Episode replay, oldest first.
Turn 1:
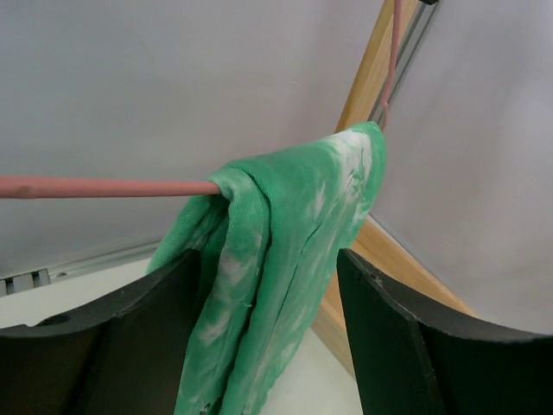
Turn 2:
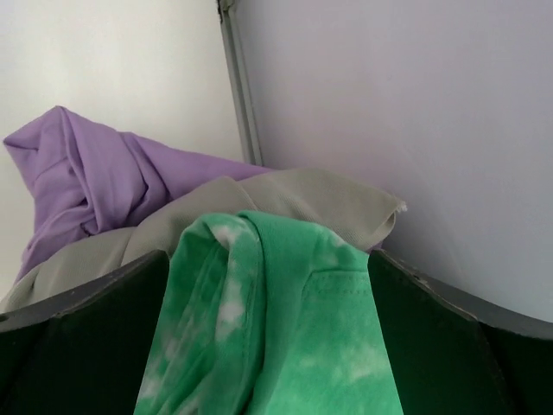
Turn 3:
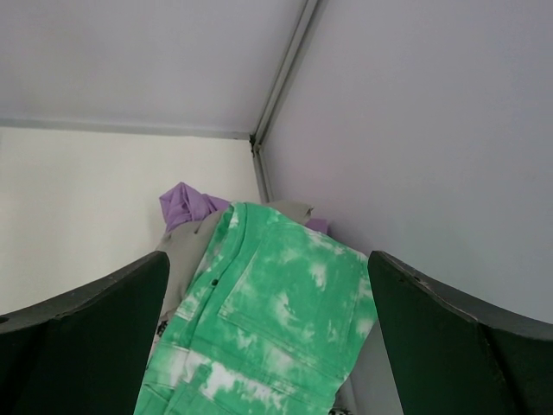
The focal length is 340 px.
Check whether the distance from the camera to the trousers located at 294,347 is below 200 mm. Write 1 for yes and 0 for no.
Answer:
0
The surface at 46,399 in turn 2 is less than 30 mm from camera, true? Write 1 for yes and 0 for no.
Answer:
0
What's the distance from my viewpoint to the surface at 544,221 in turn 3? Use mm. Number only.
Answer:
278
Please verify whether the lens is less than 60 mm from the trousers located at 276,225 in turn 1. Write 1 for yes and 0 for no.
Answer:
0
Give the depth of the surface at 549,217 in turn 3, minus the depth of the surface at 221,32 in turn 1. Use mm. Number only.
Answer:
-173
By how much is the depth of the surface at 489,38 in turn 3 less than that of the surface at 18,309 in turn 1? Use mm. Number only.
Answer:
106
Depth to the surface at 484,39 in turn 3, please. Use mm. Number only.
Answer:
316
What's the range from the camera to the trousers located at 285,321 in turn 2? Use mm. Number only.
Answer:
137
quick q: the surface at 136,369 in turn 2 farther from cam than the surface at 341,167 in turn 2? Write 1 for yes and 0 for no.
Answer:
0
